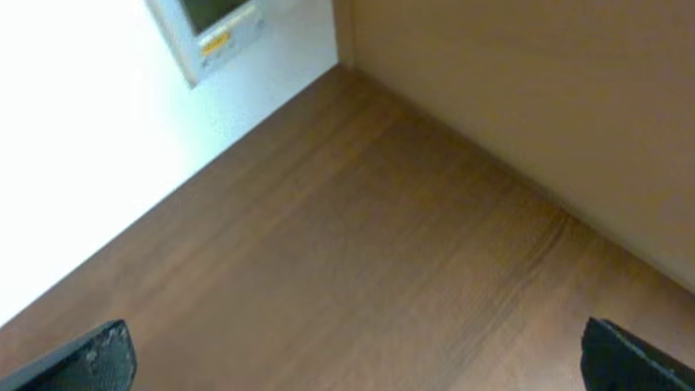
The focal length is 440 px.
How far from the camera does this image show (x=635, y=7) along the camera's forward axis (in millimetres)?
355

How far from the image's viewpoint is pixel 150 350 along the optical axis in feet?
1.638

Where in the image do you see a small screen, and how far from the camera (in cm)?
(221, 0), 47.4 cm

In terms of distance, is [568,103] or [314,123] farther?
[314,123]

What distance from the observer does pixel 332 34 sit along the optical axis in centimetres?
66.0

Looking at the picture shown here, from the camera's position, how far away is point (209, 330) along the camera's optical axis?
1.661ft

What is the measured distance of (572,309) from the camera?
490 millimetres

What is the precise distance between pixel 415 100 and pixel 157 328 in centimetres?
45.3

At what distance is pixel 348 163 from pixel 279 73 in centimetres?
16.4

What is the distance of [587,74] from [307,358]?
40.7 cm

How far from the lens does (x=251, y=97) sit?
61.6 centimetres

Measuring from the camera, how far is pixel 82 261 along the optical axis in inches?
22.14

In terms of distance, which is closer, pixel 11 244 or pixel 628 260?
pixel 11 244

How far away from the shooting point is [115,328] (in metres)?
0.089

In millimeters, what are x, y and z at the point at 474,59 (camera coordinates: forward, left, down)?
(516, -149, -160)

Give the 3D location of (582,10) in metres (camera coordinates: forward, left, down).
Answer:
(0.388, -0.209, -0.165)

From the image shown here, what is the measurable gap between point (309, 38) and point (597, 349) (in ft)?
1.992

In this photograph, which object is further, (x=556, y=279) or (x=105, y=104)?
(x=556, y=279)
